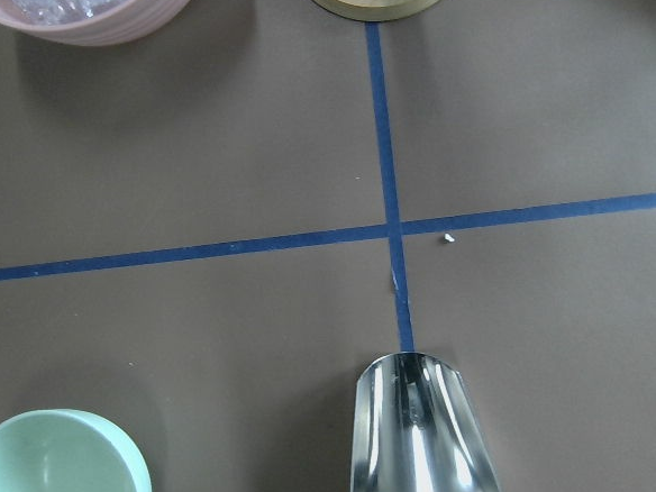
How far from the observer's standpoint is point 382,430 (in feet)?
1.151

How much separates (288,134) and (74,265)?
20.0cm

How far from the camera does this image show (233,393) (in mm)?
390

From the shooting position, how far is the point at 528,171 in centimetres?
37.4

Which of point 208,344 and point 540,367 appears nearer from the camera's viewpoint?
point 540,367

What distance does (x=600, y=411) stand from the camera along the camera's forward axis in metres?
0.359

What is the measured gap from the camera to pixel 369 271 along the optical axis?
38.3 cm

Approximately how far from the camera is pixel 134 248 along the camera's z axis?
406mm

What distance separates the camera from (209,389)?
0.393 metres

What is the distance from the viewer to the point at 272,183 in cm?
39.6

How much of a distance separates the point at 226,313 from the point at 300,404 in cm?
8.8

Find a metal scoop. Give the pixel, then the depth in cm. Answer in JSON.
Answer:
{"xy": [425, 444], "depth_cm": 34.6}

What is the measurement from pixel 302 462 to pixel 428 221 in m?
0.199

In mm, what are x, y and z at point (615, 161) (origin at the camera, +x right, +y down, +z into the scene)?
(201, -59, 367)

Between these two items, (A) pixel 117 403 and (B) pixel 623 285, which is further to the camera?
(A) pixel 117 403

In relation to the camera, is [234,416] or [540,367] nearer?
[540,367]

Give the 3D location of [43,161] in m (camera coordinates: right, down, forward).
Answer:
(-0.232, -0.069, 0.419)

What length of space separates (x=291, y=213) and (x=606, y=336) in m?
0.238
